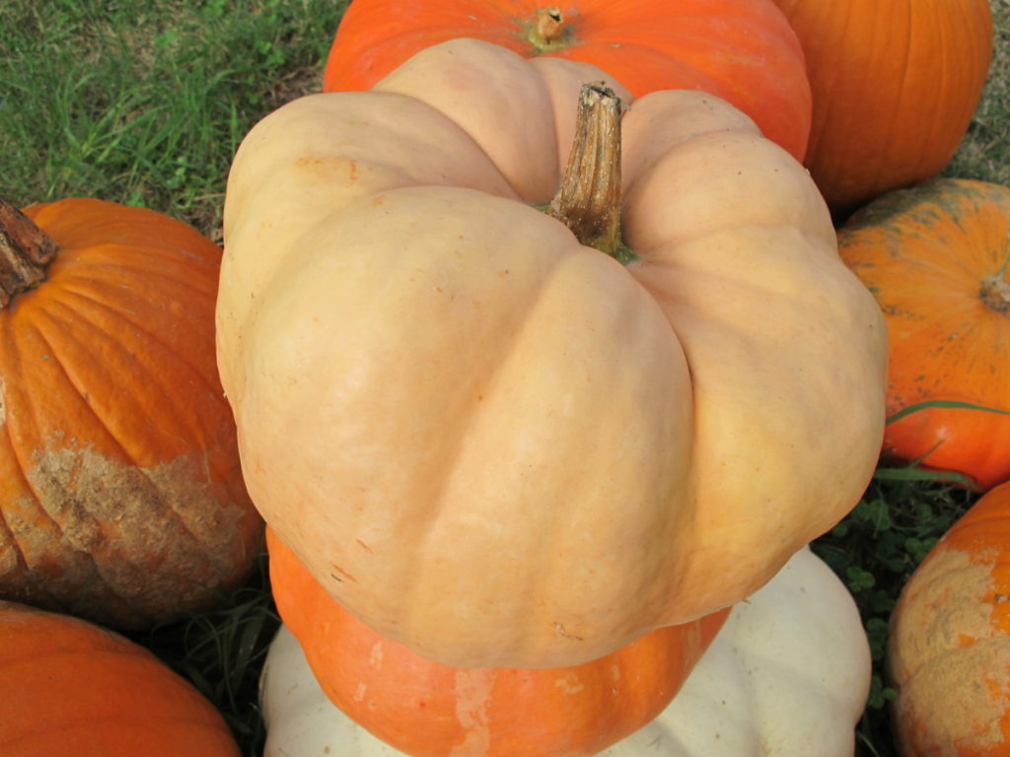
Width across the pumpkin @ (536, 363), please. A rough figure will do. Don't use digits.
thirty-one centimetres
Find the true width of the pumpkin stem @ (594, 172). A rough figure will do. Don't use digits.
three centimetres
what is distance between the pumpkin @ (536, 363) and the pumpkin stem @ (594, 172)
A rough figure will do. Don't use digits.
twelve centimetres
